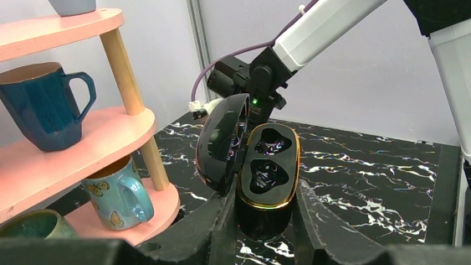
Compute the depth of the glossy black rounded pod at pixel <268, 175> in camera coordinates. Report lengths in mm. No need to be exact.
It's about 132 mm away.

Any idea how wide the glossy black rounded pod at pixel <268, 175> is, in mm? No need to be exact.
It measures about 22 mm.

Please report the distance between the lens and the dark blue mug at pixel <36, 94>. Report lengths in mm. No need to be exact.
I'd say 417 mm.

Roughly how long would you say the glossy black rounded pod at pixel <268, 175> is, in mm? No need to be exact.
I make the glossy black rounded pod at pixel <268, 175> about 53 mm.

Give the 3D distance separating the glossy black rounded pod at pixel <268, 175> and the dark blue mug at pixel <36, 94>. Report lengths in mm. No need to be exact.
Close to 421 mm.

